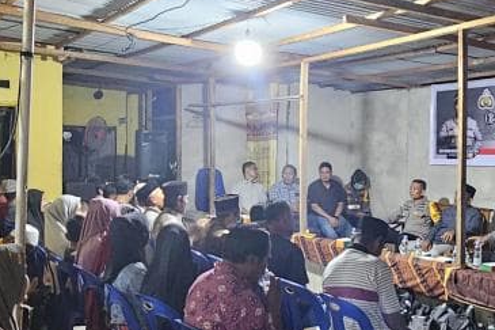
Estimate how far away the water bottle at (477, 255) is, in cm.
650.4
